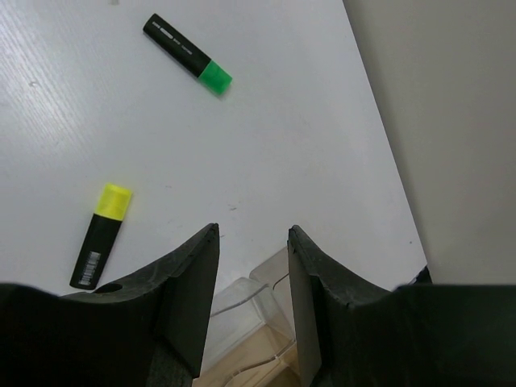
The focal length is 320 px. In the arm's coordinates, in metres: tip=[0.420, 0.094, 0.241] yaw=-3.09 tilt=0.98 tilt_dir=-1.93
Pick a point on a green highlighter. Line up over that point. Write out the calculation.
Green highlighter: at (187, 55)
Spot straight below the gripper: (154, 207)
Gap right in the image ≈ 0.031 m
Gap up in the image ≈ 0.166 m
Image right, in the arm's axes = (cos(yaw), sin(yaw)) = (cos(-3.09), sin(-3.09)) = (-0.999, -0.052)
Image up, in the arm's axes = (-sin(yaw), cos(yaw)) = (0.052, -0.999)
Move = gap right × image right + gap up × image up = 0.031 × (-0.999, -0.052) + 0.166 × (0.052, -0.999) = (-0.022, -0.167) m
New position = tip + move = (0.420, 0.094) + (-0.022, -0.167) = (0.398, -0.073) m
Length of the move = √((-0.022)² + (-0.167)²) = 0.168 m
Lined up before moving (within 0.02 m)? 0.168 ≥ 0.02, so no
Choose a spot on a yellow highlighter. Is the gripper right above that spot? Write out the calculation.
Yellow highlighter: at (101, 235)
Spot straight below the gripper: (154, 207)
Gap right in the image ≈ -0.052 m
Gap up in the image ≈ -0.025 m
Image right, in the arm's axes = (cos(yaw), sin(yaw)) = (cos(-3.09), sin(-3.09)) = (-0.999, -0.052)
Image up, in the arm's axes = (-sin(yaw), cos(yaw)) = (0.052, -0.999)
Move = gap right × image right + gap up × image up = -0.052 × (-0.999, -0.052) + (-0.025) × (0.052, -0.999) = (0.051, 0.028) m
New position = tip + move = (0.420, 0.094) + (0.051, 0.028) = (0.471, 0.122) m
Length of the move = √(0.051² + 0.028²) = 0.058 m
Lined up (within 0.02 m)? 0.058 ≥ 0.02, so no
